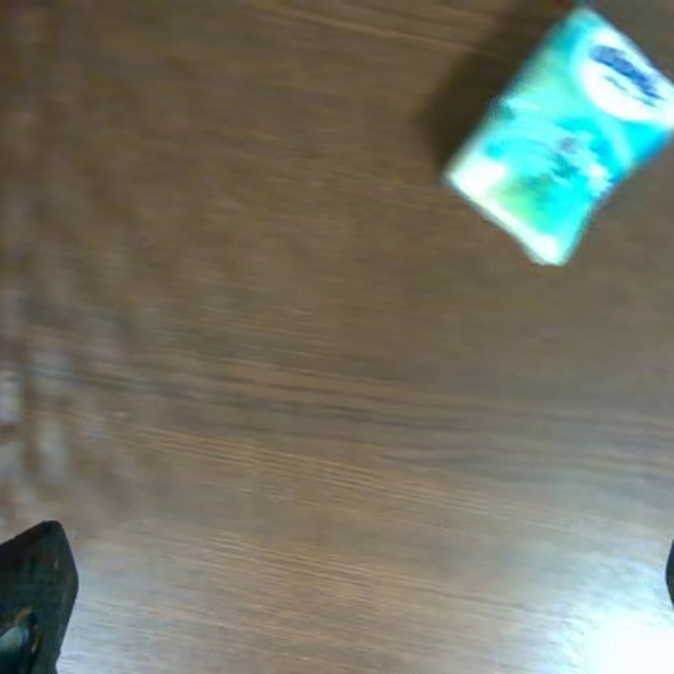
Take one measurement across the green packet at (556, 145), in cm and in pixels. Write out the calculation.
Real size ≈ 7.6 cm
Opposite edges: (491, 220), (641, 51)
Size in the image = sqrt((641 - 491)^2 + (220 - 51)^2) = 226 px
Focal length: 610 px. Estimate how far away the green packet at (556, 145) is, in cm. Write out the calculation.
Distance = focal length * real size / size in the image = 610 * 7.6 / 226 = 20.5 cm
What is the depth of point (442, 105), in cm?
23.9
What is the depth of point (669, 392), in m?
0.256
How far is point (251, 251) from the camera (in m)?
0.254
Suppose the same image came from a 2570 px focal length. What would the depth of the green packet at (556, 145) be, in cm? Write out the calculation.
Distance = focal length * real size / size in the image = 2570 * 7.6 / 226 = 86.4 cm
